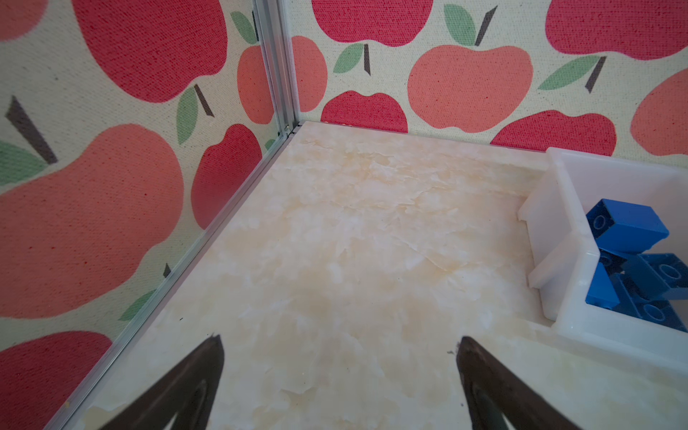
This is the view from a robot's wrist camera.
how far away is point (336, 347) from the camera in this shot
A. 0.215 m
B. 0.349 m
C. 0.082 m
D. 0.133 m
A. 0.215 m
how far away is point (324, 399) from the camera in this shot
A. 0.370 m
B. 0.098 m
C. 0.051 m
D. 0.191 m
D. 0.191 m
how far away is point (250, 100) from the camera in this shot
A. 0.245 m
B. 0.141 m
C. 0.424 m
D. 0.733 m
C. 0.424 m
how far away is point (154, 309) from the camera in this shot
A. 0.185 m
B. 0.285 m
C. 0.674 m
D. 0.438 m
B. 0.285 m
